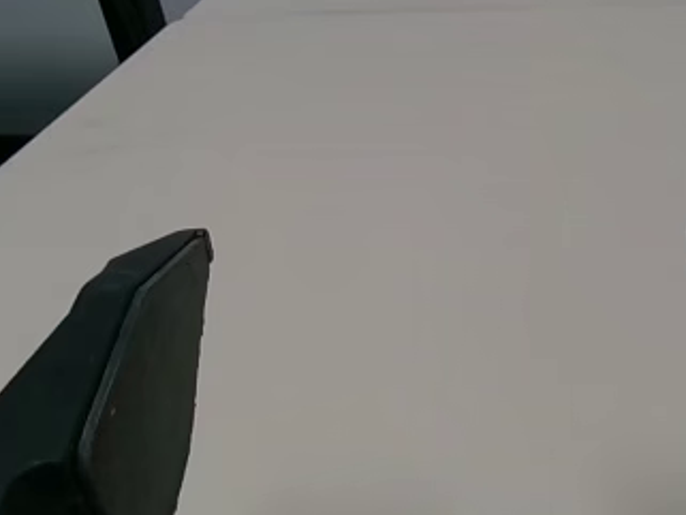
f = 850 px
Is the point at [60, 372] or the point at [43, 317] the nearer one? -> The point at [60, 372], it seems.
How far back from the lens is the point at [114, 424], in centimetres? No need to be exact. -> That's 9 cm.
When you look at this picture and think about how far things are from the camera, which would you say is nearer, the point at [103, 501] or the point at [176, 424]? -> Pretty sure it's the point at [103, 501].
